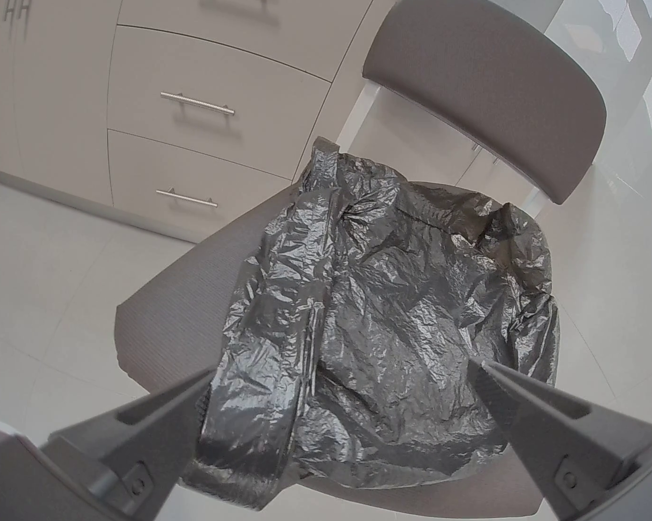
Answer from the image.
[INFO] the spot at pixel x=314, y=167 depth: 0.250 m
[INFO] camera range to the spot at pixel x=415, y=201: 0.264 m
[INFO] farther from lens, the spot at pixel x=519, y=271 or the spot at pixel x=178, y=138: the spot at pixel x=178, y=138
[INFO] greater camera distance (the spot at pixel x=394, y=253, the spot at pixel x=257, y=130): the spot at pixel x=257, y=130
[INFO] the spot at pixel x=457, y=29 range from camera: 0.216 m
[INFO] range the spot at pixel x=415, y=201 to the spot at pixel x=314, y=167: 0.121 m
